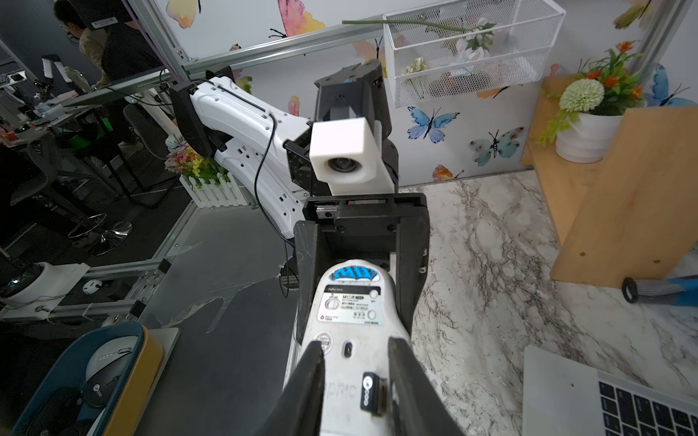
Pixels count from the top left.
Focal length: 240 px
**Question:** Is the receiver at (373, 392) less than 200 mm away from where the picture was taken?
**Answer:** Yes.

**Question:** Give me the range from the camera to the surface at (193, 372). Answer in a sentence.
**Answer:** From the lens, the surface at (193, 372) is about 493 mm away.

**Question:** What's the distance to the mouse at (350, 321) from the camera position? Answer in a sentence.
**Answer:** Judging by eye, the mouse at (350, 321) is 140 mm from the camera.

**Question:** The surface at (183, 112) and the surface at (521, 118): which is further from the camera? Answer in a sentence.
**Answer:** Of the surface at (183, 112) and the surface at (521, 118), the more remote from the camera is the surface at (521, 118).

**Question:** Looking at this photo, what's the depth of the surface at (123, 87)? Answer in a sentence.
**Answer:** The estimated depth of the surface at (123, 87) from the camera is 678 mm.

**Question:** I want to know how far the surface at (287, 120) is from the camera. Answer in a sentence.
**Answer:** The picture puts the surface at (287, 120) at a depth of 299 mm.

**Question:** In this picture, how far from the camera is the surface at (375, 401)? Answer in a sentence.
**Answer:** Looking through the camera, the surface at (375, 401) is about 109 mm away.

